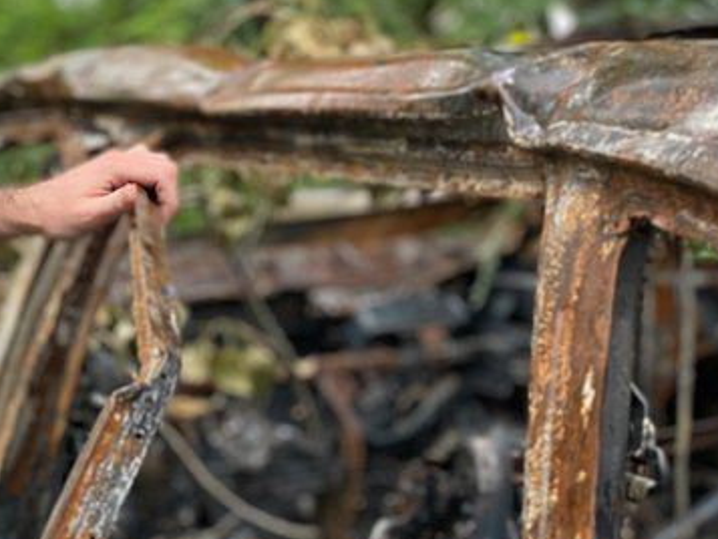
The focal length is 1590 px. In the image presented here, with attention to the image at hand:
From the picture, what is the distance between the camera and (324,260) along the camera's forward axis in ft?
16.5

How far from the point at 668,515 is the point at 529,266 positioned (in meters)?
0.94

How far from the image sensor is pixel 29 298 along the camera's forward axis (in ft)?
8.49

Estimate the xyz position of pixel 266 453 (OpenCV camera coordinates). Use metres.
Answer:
(-0.25, 0.49, 4.26)

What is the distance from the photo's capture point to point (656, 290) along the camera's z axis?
4.54 meters

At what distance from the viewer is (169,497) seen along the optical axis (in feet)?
13.8

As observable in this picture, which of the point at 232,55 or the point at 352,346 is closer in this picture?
the point at 232,55

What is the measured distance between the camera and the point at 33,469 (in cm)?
243

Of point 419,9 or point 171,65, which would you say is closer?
point 171,65

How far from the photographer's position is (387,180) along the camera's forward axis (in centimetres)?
197

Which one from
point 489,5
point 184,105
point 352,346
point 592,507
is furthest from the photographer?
point 489,5

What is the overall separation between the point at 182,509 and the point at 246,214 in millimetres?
832

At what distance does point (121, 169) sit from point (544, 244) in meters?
0.64

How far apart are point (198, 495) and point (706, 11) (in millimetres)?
3491

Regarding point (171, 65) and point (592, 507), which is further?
point (171, 65)

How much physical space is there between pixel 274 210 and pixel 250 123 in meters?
2.19

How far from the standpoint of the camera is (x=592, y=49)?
1717 millimetres

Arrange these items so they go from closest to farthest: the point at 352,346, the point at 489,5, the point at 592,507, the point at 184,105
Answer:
the point at 592,507
the point at 184,105
the point at 352,346
the point at 489,5

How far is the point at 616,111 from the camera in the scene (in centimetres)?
160

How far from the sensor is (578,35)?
299 cm

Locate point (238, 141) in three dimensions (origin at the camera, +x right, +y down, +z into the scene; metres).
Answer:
(-0.18, -0.19, 2.32)

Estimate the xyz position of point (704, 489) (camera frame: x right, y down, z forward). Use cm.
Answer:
(109, 70, 524)

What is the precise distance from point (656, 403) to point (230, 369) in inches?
48.6
